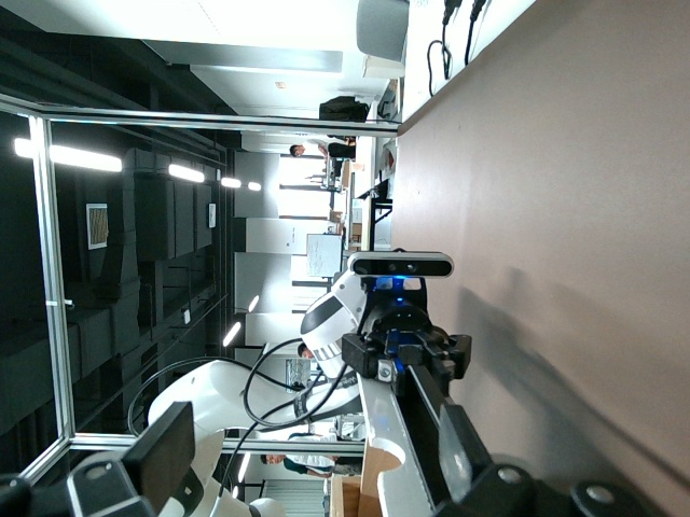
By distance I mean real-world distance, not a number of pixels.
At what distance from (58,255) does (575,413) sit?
1581 mm

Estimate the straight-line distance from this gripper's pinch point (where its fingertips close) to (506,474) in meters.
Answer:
0.079

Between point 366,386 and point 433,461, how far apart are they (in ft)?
0.372

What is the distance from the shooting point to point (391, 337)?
0.362 m

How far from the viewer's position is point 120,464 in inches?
4.43

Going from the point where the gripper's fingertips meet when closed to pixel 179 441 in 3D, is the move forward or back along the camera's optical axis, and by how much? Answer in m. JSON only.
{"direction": "back", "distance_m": 0.026}

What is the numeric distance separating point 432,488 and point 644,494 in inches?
6.43

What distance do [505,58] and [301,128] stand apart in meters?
0.859

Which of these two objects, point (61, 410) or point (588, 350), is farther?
point (61, 410)

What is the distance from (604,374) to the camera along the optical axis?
0.319 meters

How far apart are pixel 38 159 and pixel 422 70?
3.999 ft

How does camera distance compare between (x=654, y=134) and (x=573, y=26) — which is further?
(x=573, y=26)

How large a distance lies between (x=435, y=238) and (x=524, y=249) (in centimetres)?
39.5

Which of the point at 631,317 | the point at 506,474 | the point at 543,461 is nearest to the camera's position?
the point at 506,474

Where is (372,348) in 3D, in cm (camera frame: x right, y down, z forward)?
(2.2, 7.7, 36.7)

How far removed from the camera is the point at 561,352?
1.245 ft

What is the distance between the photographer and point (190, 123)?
128.6cm

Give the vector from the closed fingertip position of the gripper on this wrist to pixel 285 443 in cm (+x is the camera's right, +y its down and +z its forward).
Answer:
(-21.0, 58.6, 130.2)

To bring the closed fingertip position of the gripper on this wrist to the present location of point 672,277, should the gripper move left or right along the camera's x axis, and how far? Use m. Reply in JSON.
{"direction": "right", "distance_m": 0.214}

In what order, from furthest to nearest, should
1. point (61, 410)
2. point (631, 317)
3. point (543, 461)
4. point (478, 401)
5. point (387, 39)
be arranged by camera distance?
point (387, 39)
point (61, 410)
point (478, 401)
point (543, 461)
point (631, 317)

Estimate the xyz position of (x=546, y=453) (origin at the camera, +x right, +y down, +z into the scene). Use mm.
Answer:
(191, 187, 399)

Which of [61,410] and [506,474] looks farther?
[61,410]

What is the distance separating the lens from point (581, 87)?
14.23 inches

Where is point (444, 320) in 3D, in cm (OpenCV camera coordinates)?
(17.7, 11.0, 76.1)

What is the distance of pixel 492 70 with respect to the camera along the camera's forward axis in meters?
0.569

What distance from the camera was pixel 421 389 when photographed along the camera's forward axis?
27.9cm

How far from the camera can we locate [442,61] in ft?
2.741
